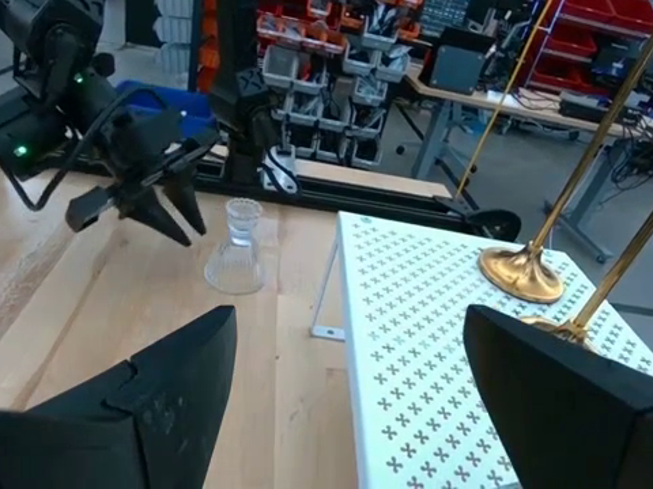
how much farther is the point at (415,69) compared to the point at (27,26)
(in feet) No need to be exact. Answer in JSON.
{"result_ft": 6}
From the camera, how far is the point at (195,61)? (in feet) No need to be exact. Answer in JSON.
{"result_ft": 8}
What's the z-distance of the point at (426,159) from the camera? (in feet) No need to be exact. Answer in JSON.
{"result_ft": 9}
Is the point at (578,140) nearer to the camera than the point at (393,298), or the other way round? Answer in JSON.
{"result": "point at (393,298)"}
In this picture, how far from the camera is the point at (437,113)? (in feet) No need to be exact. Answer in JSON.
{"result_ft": 9}
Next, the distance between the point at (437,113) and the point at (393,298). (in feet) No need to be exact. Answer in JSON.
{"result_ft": 8}
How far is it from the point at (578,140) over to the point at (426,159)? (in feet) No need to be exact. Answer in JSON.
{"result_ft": 10}
